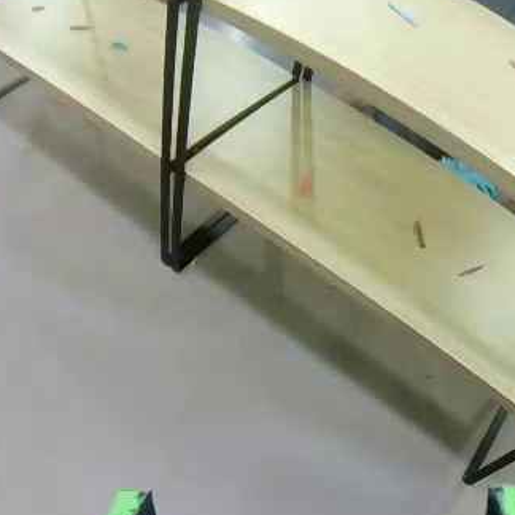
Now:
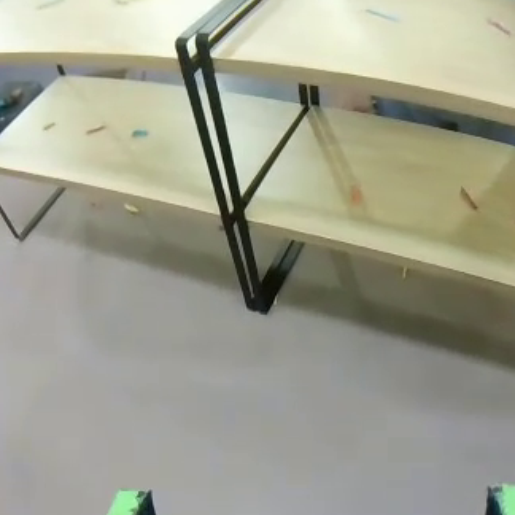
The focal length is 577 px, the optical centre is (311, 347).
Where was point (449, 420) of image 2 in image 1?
[320, 447]
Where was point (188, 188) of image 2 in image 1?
[144, 118]
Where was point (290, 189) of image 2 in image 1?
[243, 157]
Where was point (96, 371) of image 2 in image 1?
out of view
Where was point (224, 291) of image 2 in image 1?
[148, 236]
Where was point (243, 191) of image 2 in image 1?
[193, 142]
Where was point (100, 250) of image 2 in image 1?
[43, 150]
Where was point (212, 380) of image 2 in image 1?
[99, 322]
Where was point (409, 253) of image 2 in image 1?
[336, 268]
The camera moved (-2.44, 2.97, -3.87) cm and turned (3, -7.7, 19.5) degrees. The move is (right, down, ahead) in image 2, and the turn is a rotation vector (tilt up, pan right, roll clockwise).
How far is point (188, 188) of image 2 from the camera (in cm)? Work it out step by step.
Same point in image 1: (144, 118)
Lens distortion: too large to triangulate
Depth by eye ≈ 57.9 cm
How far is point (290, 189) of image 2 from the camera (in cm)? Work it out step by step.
Same point in image 1: (243, 157)
Lens distortion: too large to triangulate
Depth by eye ≈ 56.3 cm
